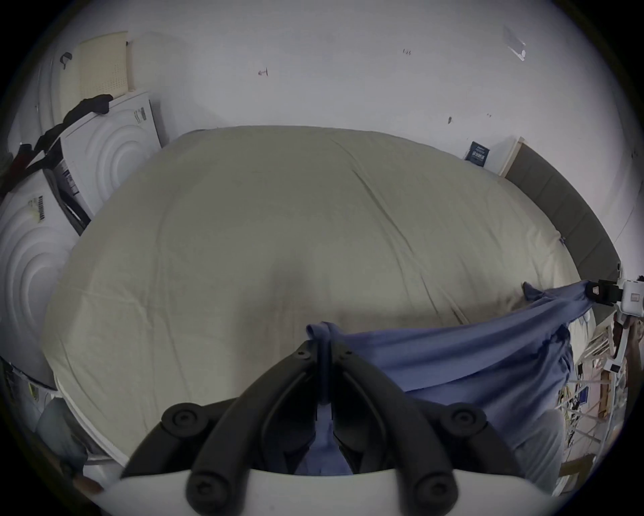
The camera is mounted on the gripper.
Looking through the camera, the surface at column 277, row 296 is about 0.232 m away.
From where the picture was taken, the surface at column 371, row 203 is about 0.364 m away.
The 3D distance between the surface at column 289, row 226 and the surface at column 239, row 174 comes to 0.225 m.
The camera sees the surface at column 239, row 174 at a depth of 0.398 m.
